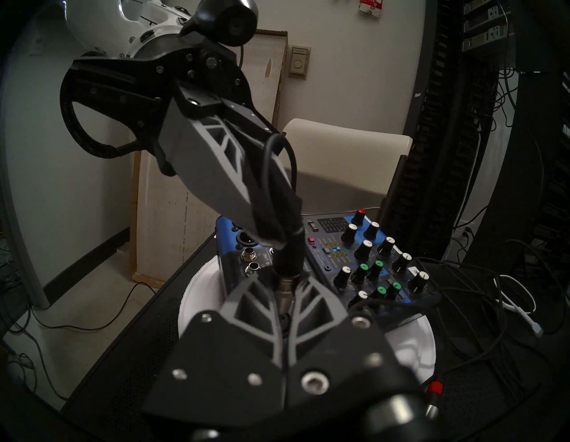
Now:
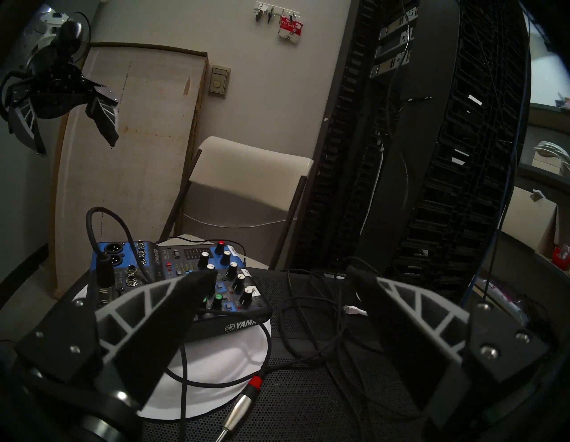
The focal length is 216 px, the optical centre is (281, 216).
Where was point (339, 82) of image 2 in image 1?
[430, 56]
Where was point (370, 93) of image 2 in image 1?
[463, 67]
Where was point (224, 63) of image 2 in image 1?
[303, 43]
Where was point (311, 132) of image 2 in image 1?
[399, 110]
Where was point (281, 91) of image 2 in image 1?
[366, 67]
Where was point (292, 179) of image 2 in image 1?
[391, 159]
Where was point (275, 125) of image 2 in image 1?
[360, 104]
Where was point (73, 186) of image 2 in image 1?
[156, 172]
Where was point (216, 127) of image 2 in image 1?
[297, 108]
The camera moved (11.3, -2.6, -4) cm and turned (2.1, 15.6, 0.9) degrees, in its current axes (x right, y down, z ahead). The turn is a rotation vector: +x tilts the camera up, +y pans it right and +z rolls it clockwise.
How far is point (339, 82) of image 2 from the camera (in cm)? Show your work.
Match in image 1: (430, 56)
Lens distortion: too large to triangulate
Estimated depth ≈ 92.0 cm
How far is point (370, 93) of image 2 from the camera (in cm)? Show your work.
Match in image 1: (463, 67)
Lens distortion: too large to triangulate
Estimated depth ≈ 92.1 cm
